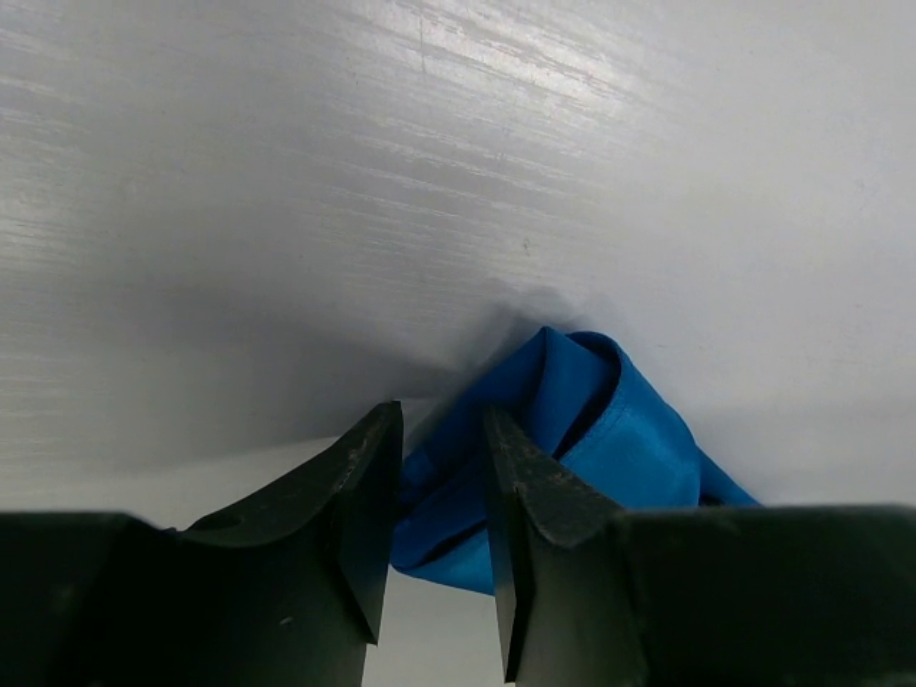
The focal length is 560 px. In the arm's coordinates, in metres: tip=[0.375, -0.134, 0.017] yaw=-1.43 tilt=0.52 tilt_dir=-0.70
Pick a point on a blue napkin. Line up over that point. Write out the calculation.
Blue napkin: pixel (570, 390)
Where the gripper would land: (433, 401)
Gap right in the image ≈ 0.028 m
Gap up in the image ≈ 0.011 m
Image right, in the arm's axes = (cos(yaw), sin(yaw)) = (cos(-1.43), sin(-1.43)) = (0.140, -0.990)
Image up, in the arm's axes = (-sin(yaw), cos(yaw)) = (0.990, 0.140)
Move = gap right × image right + gap up × image up = 0.028 × (0.140, -0.990) + 0.011 × (0.990, 0.140) = (0.015, -0.026) m
Goal = tip + move = (0.375, -0.134) + (0.015, -0.026) = (0.390, -0.160) m
Distance to move = √(0.015² + (-0.026)²) = 0.030 m
Lined up before the move (within 0.02 m)? 0.030 ≥ 0.02, so no
